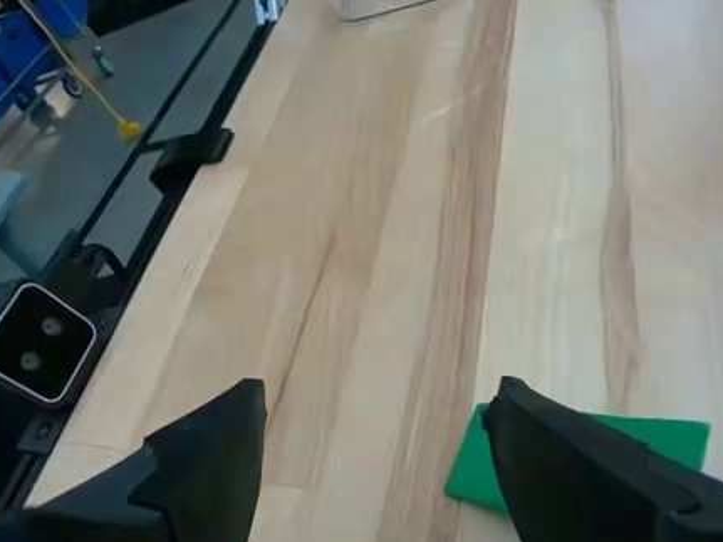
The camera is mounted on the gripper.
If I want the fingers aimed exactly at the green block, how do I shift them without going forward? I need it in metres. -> Right by 0.071 m, down by 0.018 m
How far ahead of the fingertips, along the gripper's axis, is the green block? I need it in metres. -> 0.012 m
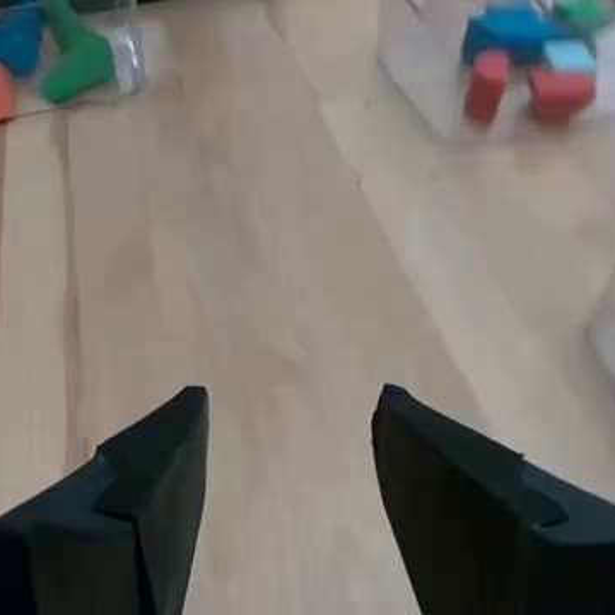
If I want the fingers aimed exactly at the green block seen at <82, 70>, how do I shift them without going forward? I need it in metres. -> Left by 0.139 m, up by 0.080 m
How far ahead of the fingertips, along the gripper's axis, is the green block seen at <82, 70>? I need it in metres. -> 0.381 m
